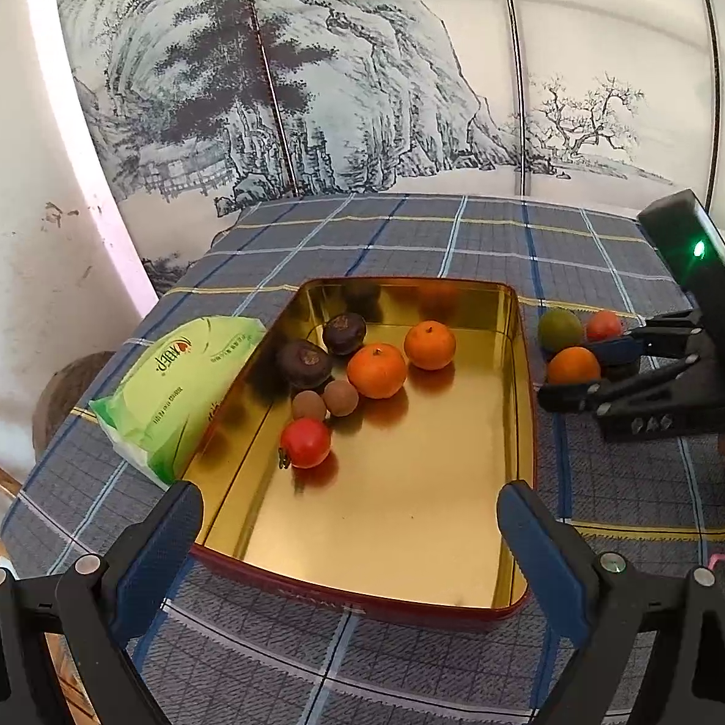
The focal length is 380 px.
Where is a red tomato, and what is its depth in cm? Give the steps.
Location: (307, 441)
Opposite edges: (295, 420), (317, 465)
Size in the image = sqrt((317 - 295)**2 + (465 - 420)**2) = 50 px
Actual size ~ 3.0 cm
Distance = focal length * actual size / size in the image = 380 * 3.0 / 50 = 22.8 cm
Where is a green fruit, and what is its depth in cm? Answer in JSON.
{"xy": [558, 331], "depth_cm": 25.7}
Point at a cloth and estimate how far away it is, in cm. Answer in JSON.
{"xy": [296, 678], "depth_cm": 14.3}
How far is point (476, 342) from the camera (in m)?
0.300
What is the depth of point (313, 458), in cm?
22.1
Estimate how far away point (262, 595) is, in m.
0.180
